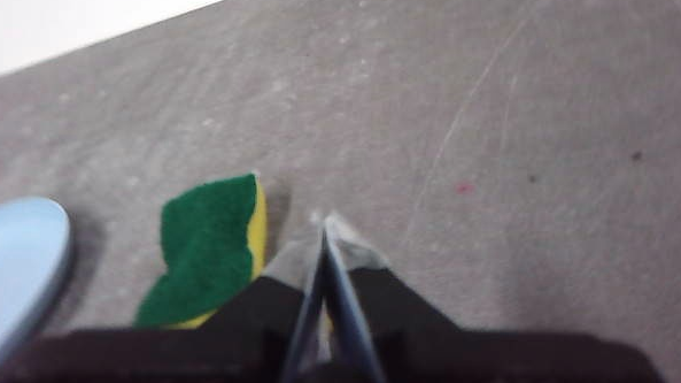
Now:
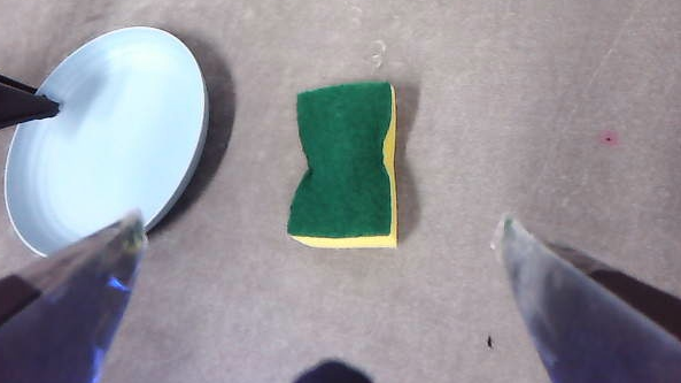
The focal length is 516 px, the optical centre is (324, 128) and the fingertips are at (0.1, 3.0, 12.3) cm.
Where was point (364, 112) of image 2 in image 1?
[227, 200]
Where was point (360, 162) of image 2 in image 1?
[220, 244]
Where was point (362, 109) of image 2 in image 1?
[225, 199]
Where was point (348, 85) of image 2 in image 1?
[212, 183]
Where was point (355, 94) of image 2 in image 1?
[218, 188]
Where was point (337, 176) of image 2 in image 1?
[193, 258]
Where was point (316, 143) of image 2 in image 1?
[175, 237]
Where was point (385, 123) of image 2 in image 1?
[249, 208]
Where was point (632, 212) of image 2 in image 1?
[499, 237]
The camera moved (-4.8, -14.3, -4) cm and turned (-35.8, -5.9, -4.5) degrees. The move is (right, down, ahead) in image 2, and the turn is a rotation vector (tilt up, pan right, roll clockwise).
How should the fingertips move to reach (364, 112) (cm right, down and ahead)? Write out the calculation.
In image 1: (227, 200)
Lens distortion: small
Corrected for the turn = (227, 200) rotated by (35.8, 5.9, 4.5) degrees = (283, -150)
Disparity in y = -150 - 112 = -262 px
Pixels from centre = -150 - 128 = -278 px
Depth = (focal length * move down - pixels from centre * move ahead) / disparity = (516 * (-14.3) - (-278) * (-4)) / (-262) = (-7378.8 - 1112) / (-262) = -8490.8 / (-262) = 32.4 cm
Right of the camera = (x - centre x) * depth / focal length = (364 - 324) * 32.4 / 516 = 2.5 cm
Down from the camera = (y - centre y) * depth / focal length = (112 - 128) * 32.4 / 516 = -1.0 cm
From the fingertips = (right, down, depth) - fingertips = (2.5, -1.0, 32.4) - (0.1, 3.0, 12.3) = (2.4, -4.0, 20.1) cm
Between the fingers? no
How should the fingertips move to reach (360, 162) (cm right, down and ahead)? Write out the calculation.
In image 1: (220, 244)
Lens distortion: small
Corrected for the turn = (220, 244) rotated by (35.8, 5.9, 4.5) degrees = (275, -99)
Disparity in y = -99 - 162 = -261 px
Pixels from centre = -99 - 128 = -227 px
Depth = (focal length * move down - pixels from centre * move ahead) / disparity = (516 * (-14.3) - (-227) * (-4)) / (-261) = (-7378.8 - 908) / (-261) = -8286.8 / (-261) = 31.8 cm
Right of the camera = (x - centre x) * depth / focal length = (360 - 324) * 31.8 / 516 = 2.2 cm
Down from the camera = (y - centre y) * depth / focal length = (162 - 128) * 31.8 / 516 = 2.1 cm
From the fingertips = (right, down, depth) - fingertips = (2.2, 2.1, 31.8) - (0.1, 3.0, 12.3) = (2.1, -0.9, 19.5) cm
Between the fingers? no
